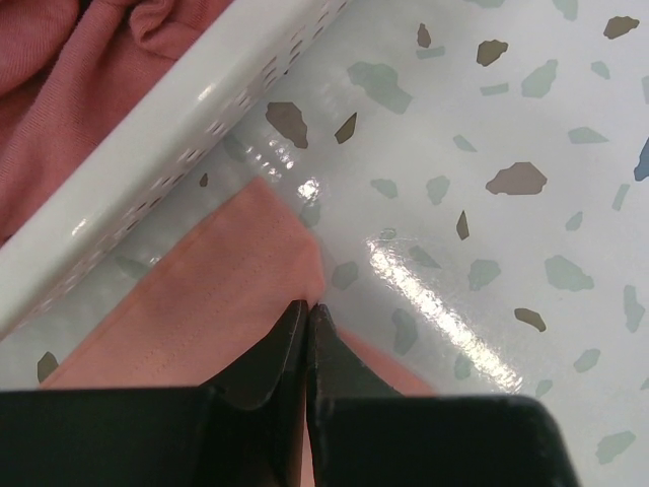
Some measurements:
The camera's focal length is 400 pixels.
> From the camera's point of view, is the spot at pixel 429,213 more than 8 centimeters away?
Yes
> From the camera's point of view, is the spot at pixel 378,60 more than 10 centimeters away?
Yes
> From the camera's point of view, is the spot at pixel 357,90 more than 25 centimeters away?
No
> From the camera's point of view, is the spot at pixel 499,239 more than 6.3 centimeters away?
Yes
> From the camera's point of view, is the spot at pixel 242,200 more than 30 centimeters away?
No
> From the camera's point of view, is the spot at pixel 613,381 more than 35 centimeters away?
No
